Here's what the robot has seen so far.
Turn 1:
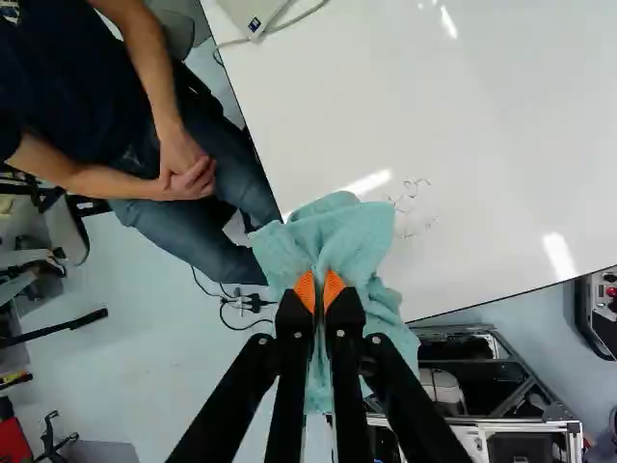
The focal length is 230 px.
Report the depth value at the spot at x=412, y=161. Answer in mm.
Approximately 315 mm.
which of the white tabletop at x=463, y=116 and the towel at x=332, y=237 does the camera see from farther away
The white tabletop.
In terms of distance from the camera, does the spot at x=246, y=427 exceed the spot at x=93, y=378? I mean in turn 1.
No.
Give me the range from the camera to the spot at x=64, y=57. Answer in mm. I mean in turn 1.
Approximately 430 mm.
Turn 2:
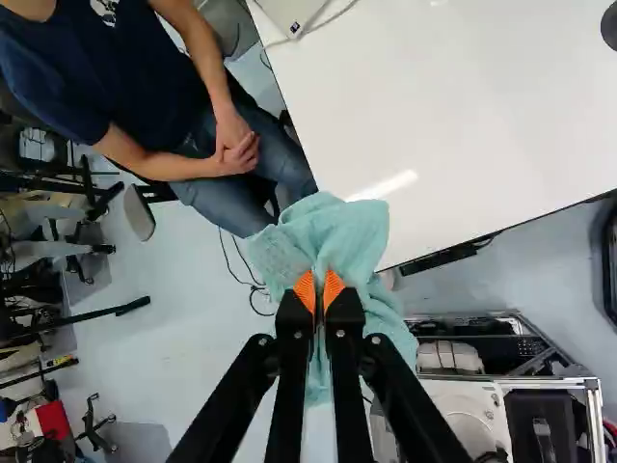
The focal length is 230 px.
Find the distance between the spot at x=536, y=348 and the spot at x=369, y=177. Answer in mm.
Approximately 735 mm.
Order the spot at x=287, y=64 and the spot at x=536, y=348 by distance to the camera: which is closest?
The spot at x=287, y=64.
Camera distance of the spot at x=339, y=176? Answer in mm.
Approximately 447 mm.
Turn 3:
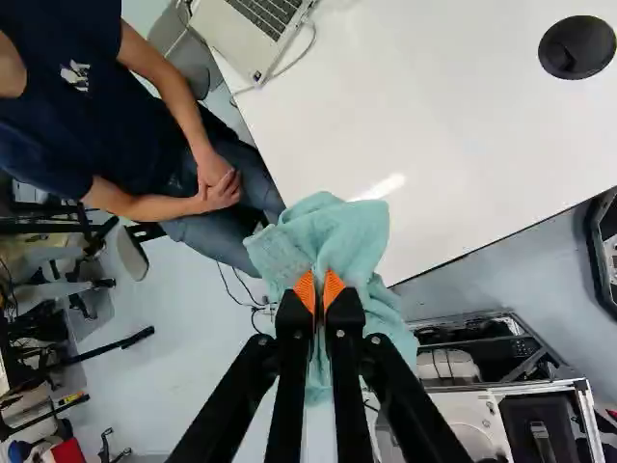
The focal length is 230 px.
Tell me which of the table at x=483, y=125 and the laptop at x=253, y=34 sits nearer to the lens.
The table.
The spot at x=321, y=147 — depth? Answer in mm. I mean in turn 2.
Approximately 463 mm.
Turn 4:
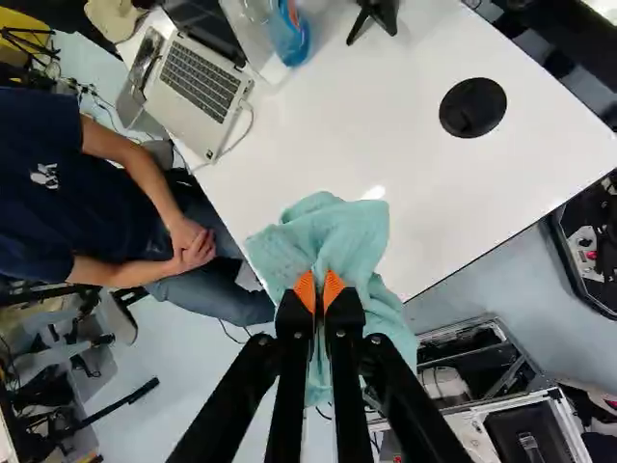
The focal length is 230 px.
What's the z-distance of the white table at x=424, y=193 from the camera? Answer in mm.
Approximately 383 mm.
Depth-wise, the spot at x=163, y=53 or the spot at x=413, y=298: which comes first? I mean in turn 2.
The spot at x=163, y=53.
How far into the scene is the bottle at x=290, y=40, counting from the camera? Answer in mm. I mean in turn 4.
Approximately 410 mm.
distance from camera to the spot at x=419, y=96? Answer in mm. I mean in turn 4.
Approximately 381 mm.
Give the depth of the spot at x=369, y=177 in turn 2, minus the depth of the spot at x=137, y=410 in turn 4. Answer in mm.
-1719 mm.
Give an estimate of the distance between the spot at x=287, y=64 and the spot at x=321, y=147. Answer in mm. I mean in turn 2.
Approximately 206 mm.
